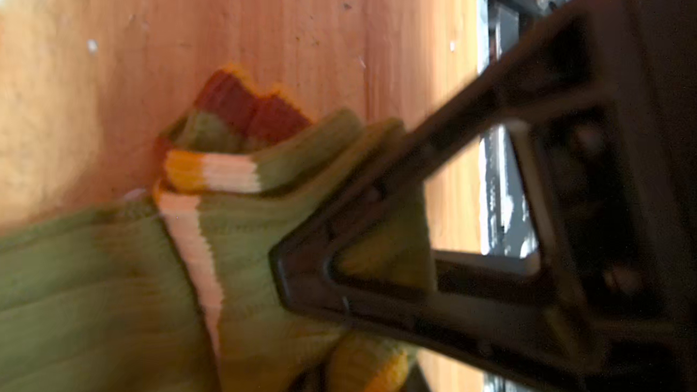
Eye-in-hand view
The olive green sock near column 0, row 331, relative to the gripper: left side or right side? From what I can see, left.
